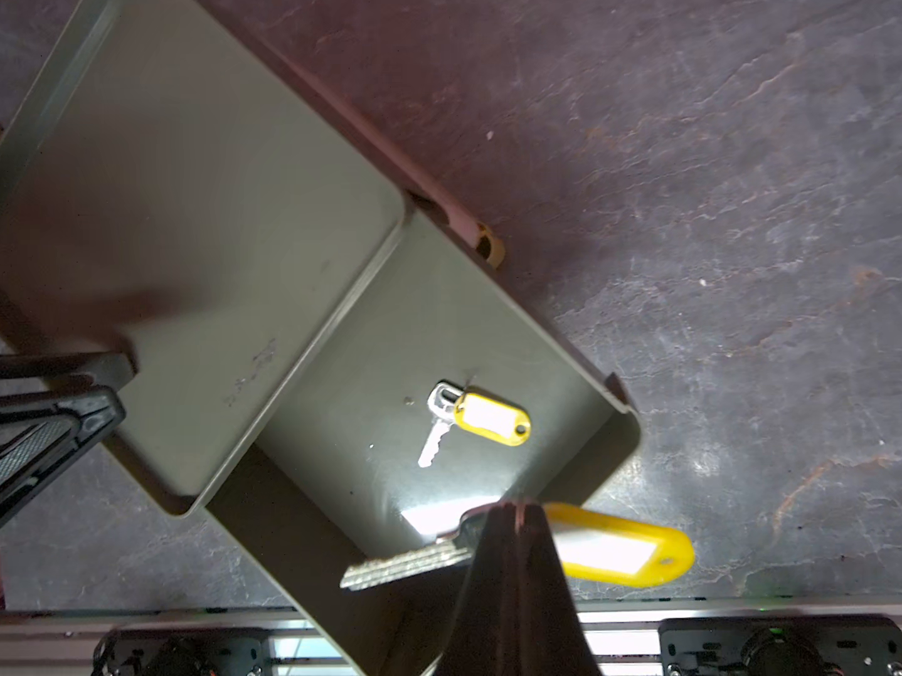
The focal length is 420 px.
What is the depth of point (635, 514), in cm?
39.7
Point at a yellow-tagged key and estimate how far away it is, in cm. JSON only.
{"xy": [490, 418], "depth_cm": 25.9}
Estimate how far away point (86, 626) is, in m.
0.49
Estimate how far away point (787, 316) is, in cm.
37.0
